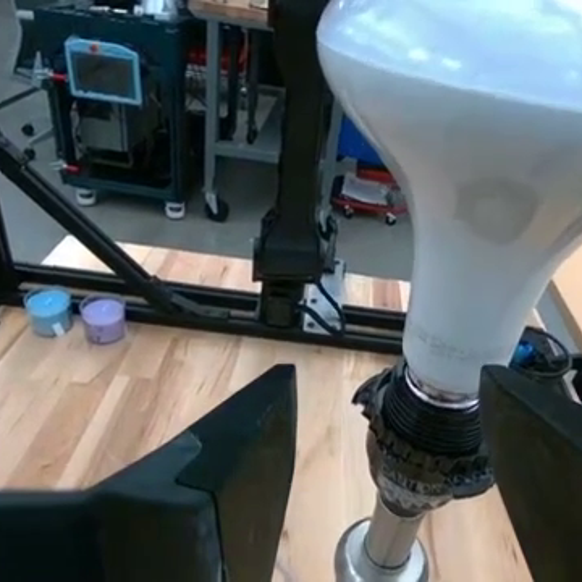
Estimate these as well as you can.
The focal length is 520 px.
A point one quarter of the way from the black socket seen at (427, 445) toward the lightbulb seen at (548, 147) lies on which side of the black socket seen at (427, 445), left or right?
right
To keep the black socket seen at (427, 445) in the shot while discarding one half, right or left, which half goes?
left
